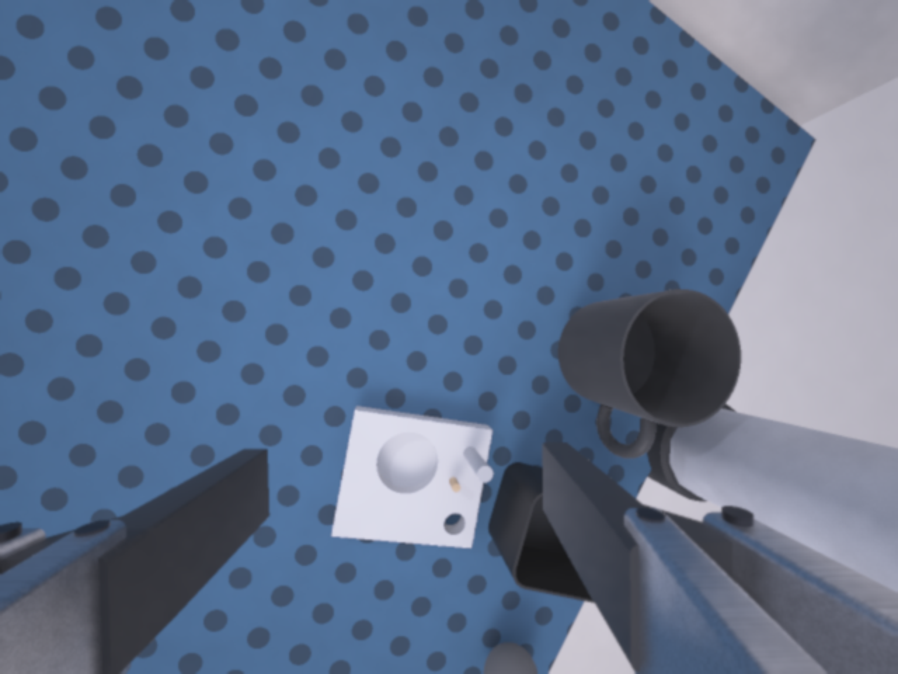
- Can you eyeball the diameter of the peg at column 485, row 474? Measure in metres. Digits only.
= 0.011
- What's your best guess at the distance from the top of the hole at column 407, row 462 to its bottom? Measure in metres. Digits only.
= 0.012
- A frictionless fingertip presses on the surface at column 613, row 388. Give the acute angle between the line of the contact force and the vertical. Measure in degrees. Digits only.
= 90
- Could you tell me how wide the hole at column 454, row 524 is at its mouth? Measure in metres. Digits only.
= 0.017
